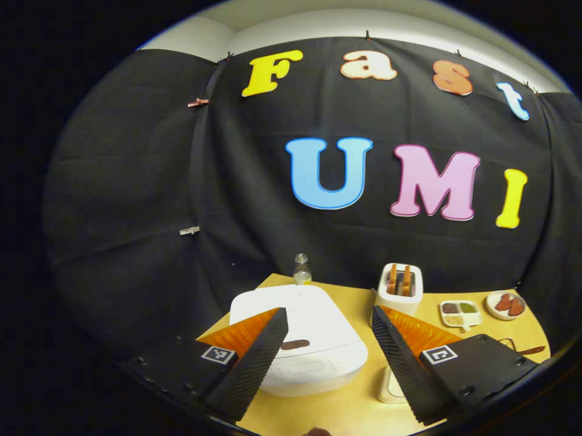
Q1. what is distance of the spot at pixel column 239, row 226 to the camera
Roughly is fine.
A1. 891 millimeters

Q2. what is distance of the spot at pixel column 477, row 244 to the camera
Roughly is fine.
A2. 479 millimeters

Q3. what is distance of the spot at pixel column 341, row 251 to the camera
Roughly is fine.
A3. 717 millimeters

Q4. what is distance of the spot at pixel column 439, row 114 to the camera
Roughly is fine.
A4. 443 millimeters

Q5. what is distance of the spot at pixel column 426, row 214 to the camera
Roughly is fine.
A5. 564 millimeters

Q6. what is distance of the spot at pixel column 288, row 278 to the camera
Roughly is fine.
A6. 806 millimeters

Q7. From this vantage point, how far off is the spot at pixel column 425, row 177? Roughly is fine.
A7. 540 millimeters

